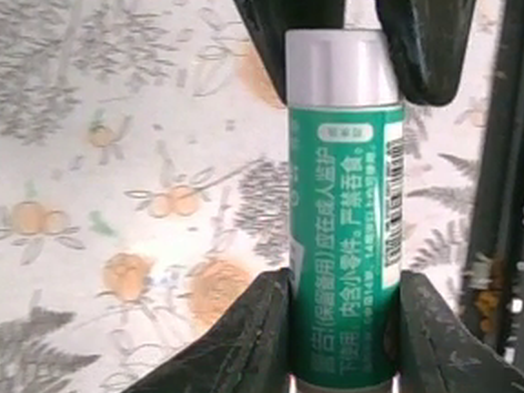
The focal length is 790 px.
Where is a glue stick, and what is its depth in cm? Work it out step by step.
Position in the image: (342, 91)
Edges: (292, 248), (401, 247)
Size in the image = sqrt((401 - 292)^2 + (248 - 247)^2) = 109 px
Real size ≈ 1.8 cm
Distance from the camera = focal length * real size / size in the image = 790 * 1.8 / 109 = 13.0 cm
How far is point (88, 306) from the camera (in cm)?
30.8
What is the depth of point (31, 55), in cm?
30.9
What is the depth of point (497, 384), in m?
0.090
